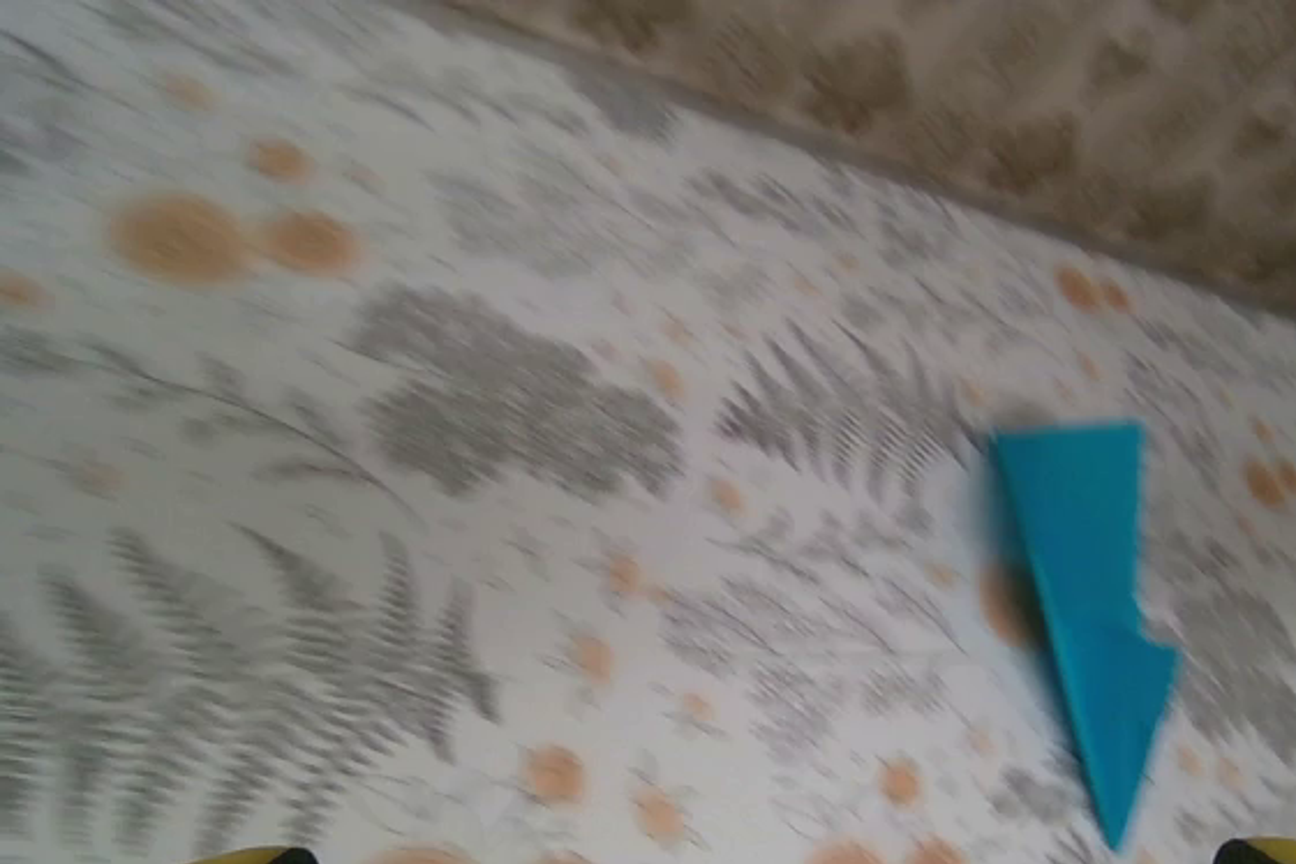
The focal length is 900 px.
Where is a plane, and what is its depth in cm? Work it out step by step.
Position in the image: (1086, 590)
Edges: (1062, 425), (1127, 836)
Span in pixels = √((1127 - 1062)² + (836 - 425)²) = 416 px
Physical span ≈ 19.7 cm
Distance from the camera = focal length × physical span / span in pixels = 900 × 19.7 / 416 = 42.6 cm
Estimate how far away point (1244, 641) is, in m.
0.509
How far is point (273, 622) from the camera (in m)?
0.269
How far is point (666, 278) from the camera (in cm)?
41.0
